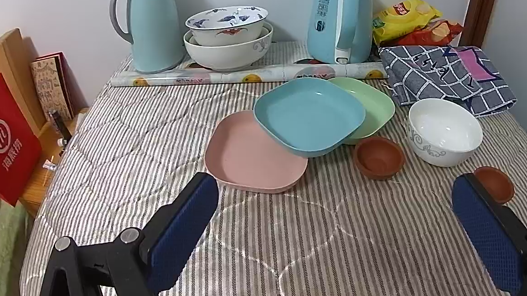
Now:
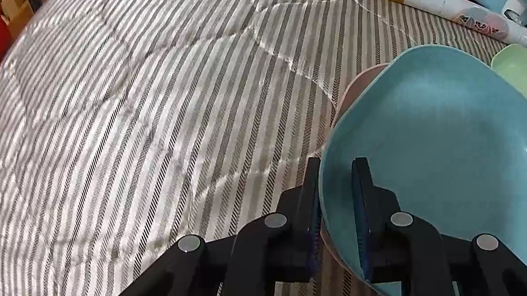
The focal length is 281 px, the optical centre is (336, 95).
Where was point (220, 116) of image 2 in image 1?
[178, 147]
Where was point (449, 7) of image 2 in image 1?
[288, 74]
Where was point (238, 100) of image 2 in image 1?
[185, 141]
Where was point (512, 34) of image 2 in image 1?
[339, 72]
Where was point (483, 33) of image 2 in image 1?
hidden
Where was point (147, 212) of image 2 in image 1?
[152, 182]
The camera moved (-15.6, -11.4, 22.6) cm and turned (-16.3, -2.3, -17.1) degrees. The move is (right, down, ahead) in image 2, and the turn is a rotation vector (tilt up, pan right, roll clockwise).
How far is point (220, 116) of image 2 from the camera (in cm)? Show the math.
Same point in image 1: (178, 147)
Lens distortion: too large to triangulate
Depth ≈ 16.2 cm
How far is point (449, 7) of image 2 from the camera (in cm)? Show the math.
Same point in image 1: (288, 74)
Lens distortion: too large to triangulate
Depth ≈ 27.6 cm
